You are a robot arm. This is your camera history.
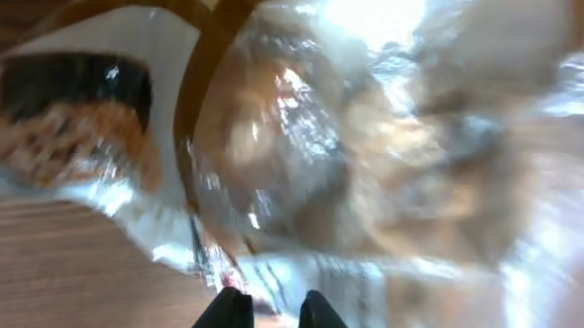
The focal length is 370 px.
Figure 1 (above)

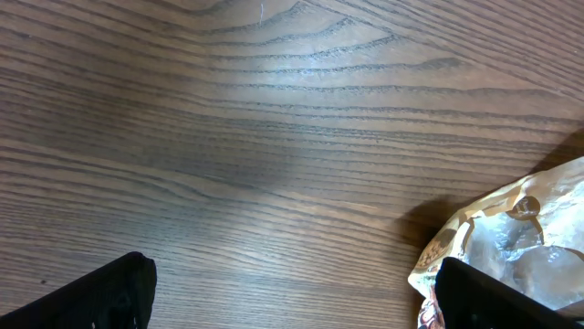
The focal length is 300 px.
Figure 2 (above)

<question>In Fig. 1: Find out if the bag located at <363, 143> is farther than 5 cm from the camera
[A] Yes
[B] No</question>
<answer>A</answer>
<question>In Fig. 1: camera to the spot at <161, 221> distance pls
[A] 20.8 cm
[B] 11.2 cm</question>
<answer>B</answer>
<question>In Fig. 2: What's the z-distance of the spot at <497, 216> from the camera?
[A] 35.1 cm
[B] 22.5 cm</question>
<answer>B</answer>
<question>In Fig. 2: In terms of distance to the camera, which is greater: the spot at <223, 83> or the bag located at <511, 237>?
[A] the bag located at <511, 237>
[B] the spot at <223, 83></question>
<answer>A</answer>
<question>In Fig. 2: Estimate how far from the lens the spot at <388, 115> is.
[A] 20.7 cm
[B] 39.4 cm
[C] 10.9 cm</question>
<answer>A</answer>
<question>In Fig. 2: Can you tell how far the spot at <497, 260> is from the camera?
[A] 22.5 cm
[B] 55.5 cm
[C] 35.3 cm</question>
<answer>A</answer>
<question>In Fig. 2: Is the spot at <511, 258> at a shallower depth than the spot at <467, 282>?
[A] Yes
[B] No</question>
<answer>B</answer>
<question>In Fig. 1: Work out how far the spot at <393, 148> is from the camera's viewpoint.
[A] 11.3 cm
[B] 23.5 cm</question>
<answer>A</answer>
